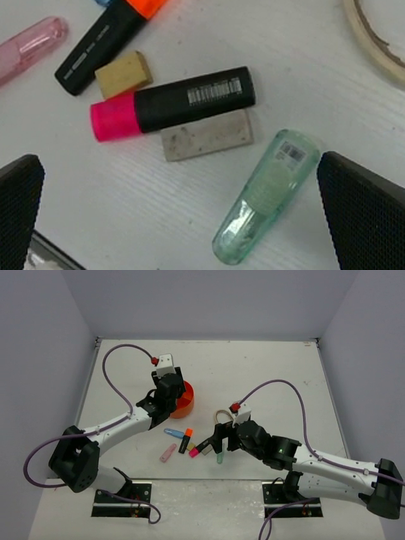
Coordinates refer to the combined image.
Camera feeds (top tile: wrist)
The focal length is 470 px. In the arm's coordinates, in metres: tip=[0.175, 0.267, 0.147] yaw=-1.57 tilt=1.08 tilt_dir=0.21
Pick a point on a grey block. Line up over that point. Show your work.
Grey block: pixel (207, 135)
Where the gripper would land: (262, 166)
Error right in the picture ≈ -0.033 m
Error up in the picture ≈ 0.018 m
Picture right, in the arm's axes = (cos(yaw), sin(yaw)) = (cos(-1.57), sin(-1.57)) = (0.001, -1.000)
Picture up, in the arm's axes = (-sin(yaw), cos(yaw)) = (1.000, 0.001)
Move = error right × picture right + error up × picture up = -0.033 × (0.001, -1.000) + 0.018 × (1.000, 0.001) = (0.018, 0.033) m
Goal = tip + move = (0.175, 0.267) + (0.018, 0.033) = (0.193, 0.300) m
Distance to move = √(0.018² + 0.033²) = 0.038 m
Already lined up (within 0.02 m)? 0.038 ≥ 0.02, so no
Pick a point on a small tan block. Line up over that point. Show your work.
Small tan block: pixel (121, 73)
Where the gripper would land: (262, 166)
Error right in the picture ≈ -0.089 m
Error up in the picture ≈ 0.059 m
Picture right, in the arm's axes = (cos(yaw), sin(yaw)) = (cos(-1.57), sin(-1.57)) = (0.001, -1.000)
Picture up, in the arm's axes = (-sin(yaw), cos(yaw)) = (1.000, 0.001)
Move = error right × picture right + error up × picture up = -0.089 × (0.001, -1.000) + 0.059 × (1.000, 0.001) = (0.059, 0.089) m
Goal = tip + move = (0.175, 0.267) + (0.059, 0.089) = (0.234, 0.356) m
Distance to move = √(0.059² + 0.089²) = 0.107 m
Already lined up (within 0.02 m)? 0.107 ≥ 0.02, so no
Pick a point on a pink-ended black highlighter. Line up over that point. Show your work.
Pink-ended black highlighter: pixel (174, 103)
Where the gripper would land: (262, 166)
Error right in the picture ≈ -0.052 m
Error up in the picture ≈ 0.037 m
Picture right, in the arm's axes = (cos(yaw), sin(yaw)) = (cos(-1.57), sin(-1.57)) = (0.001, -1.000)
Picture up, in the arm's axes = (-sin(yaw), cos(yaw)) = (1.000, 0.001)
Move = error right × picture right + error up × picture up = -0.052 × (0.001, -1.000) + 0.037 × (1.000, 0.001) = (0.037, 0.052) m
Goal = tip + move = (0.175, 0.267) + (0.037, 0.052) = (0.212, 0.319) m
Distance to move = √(0.037² + 0.052²) = 0.064 m
Already lined up (within 0.02 m)? 0.064 ≥ 0.02, so no
